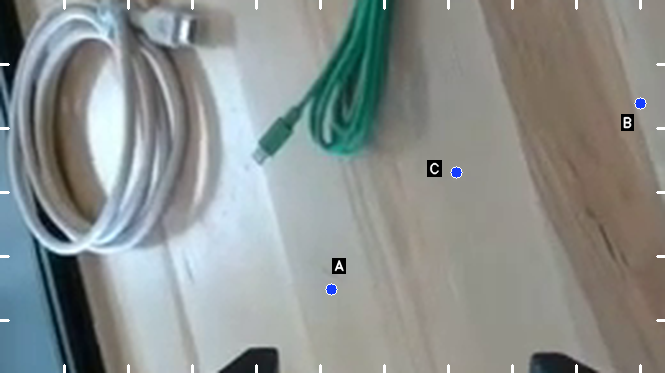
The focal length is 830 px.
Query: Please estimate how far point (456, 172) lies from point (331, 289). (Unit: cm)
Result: Straight line: 8.8 cm.
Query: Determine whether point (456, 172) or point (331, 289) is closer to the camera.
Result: Point (456, 172) is in front.
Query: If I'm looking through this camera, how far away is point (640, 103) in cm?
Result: Close to 27.7 cm.
